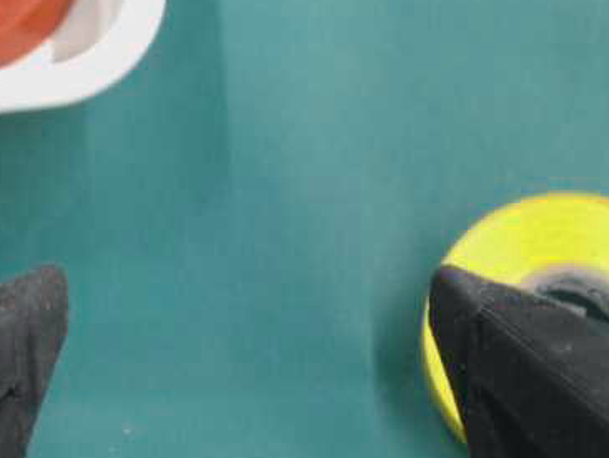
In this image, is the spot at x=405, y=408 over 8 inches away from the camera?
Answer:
Yes.
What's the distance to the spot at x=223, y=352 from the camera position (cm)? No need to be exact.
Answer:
29
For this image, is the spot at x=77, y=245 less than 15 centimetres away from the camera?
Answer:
No.
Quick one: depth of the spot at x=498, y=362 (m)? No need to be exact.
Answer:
0.14
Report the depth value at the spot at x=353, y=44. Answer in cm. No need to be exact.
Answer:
32
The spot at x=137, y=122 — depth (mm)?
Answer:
314
